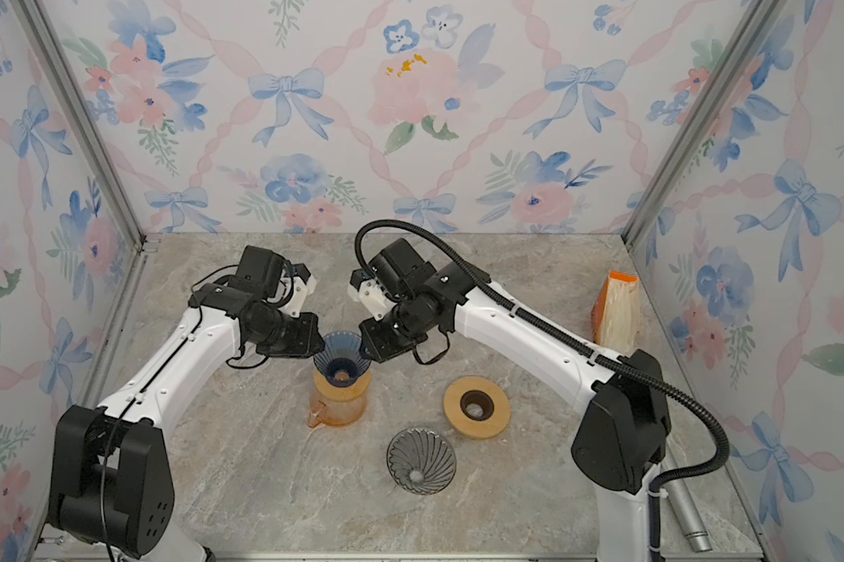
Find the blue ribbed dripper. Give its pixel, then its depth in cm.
(341, 363), 89.8 cm
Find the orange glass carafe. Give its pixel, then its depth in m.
(332, 407), 0.938 m
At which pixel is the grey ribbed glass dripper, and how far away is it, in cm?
(420, 460), 85.7 cm
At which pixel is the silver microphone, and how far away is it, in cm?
(700, 542), 79.5 cm
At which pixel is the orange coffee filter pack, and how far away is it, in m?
(616, 305), 0.980 m
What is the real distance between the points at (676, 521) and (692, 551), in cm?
4.5
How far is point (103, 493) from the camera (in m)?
0.459
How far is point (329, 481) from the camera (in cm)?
87.0
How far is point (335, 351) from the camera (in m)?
0.873
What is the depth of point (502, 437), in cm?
91.5
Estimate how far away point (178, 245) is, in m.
1.220
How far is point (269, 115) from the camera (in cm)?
101.8
